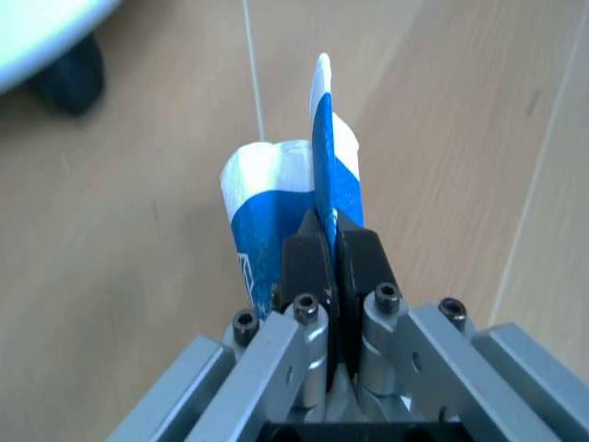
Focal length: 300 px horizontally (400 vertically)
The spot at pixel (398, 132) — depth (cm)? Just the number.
28.2
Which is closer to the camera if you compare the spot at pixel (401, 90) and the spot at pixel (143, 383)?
spot at pixel (143, 383)
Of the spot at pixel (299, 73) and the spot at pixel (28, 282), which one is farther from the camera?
spot at pixel (299, 73)
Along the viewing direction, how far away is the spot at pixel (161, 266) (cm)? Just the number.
24.6
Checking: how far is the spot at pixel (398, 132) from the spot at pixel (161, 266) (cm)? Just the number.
23.0
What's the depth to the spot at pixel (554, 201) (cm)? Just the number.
25.1
